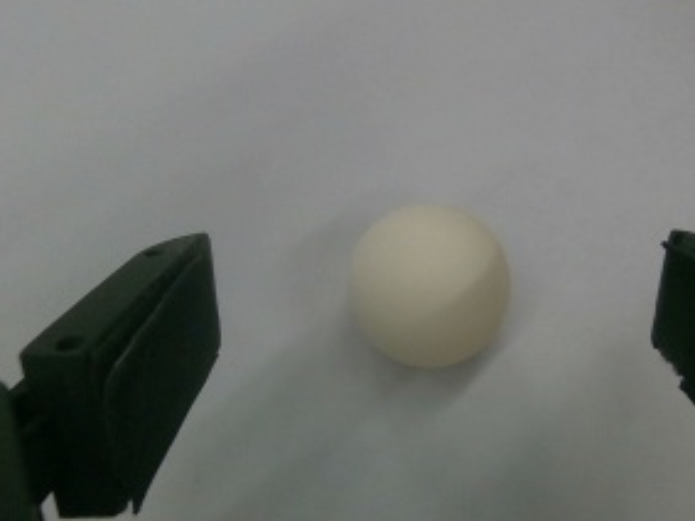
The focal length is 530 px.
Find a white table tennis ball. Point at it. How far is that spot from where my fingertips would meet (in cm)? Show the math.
Where the fingertips would meet: at (428, 261), depth ≈ 11.4 cm
White table tennis ball: at (430, 269), depth ≈ 11.6 cm
Forward = object depth - fingertip depth = 11.6 - 11.4 = 0.2 cm
Right of the fingertips ≈ 0.1 cm
Down from the fingertips ≈ 0.2 cm
Straight-line distance = √(forward² + right² + down²) = √(0.2² + 0.1² + 0.2²) = 0.3 cm
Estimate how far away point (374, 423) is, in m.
0.136
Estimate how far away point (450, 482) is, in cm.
13.1
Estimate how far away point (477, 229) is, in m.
0.125
